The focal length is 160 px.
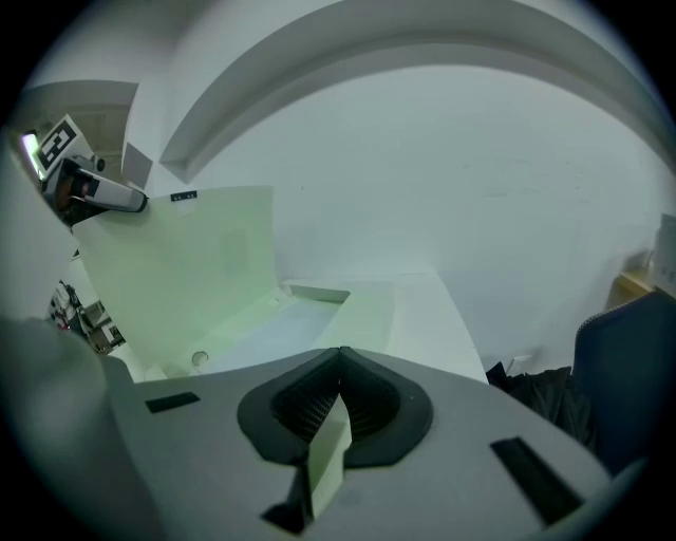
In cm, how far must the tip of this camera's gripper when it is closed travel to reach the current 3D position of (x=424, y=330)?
16.9

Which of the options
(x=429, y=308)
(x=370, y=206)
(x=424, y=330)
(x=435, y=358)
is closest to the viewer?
(x=435, y=358)

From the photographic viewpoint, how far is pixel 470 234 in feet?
1.051

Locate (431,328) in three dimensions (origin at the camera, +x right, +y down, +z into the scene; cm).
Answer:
(13.5, 8.4, 21.0)

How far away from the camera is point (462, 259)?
34.6cm

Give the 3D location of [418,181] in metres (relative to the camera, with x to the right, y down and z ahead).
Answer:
(0.187, -0.213, 0.325)

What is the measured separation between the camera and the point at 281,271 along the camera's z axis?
55.8 cm

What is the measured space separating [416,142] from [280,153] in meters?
0.386

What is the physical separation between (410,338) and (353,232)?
0.304m

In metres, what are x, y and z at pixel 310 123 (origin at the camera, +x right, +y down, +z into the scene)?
(-0.084, -0.418, 0.351)

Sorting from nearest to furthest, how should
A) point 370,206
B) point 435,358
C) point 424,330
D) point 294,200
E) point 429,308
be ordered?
point 435,358, point 424,330, point 429,308, point 370,206, point 294,200

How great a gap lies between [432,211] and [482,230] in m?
0.136

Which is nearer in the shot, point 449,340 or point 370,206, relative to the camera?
point 449,340

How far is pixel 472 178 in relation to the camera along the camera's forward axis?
0.276m

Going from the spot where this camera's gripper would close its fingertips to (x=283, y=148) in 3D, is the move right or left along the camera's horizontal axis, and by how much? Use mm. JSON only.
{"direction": "left", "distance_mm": 164}

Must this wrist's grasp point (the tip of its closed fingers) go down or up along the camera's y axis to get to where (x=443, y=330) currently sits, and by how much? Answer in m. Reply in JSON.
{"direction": "down", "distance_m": 0.032}

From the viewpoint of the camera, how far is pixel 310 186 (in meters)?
0.419

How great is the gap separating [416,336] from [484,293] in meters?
0.324

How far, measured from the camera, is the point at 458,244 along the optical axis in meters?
0.339

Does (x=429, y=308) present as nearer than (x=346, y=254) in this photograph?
Yes

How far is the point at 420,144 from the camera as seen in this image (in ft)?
0.956

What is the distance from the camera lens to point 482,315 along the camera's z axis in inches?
14.37

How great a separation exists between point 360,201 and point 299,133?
278 mm

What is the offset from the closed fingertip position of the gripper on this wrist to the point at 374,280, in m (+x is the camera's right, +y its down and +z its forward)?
(0.100, -0.028, 0.316)

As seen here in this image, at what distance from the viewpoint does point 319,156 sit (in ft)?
1.248

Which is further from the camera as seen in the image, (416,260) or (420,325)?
(416,260)

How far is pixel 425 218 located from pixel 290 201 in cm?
38.0
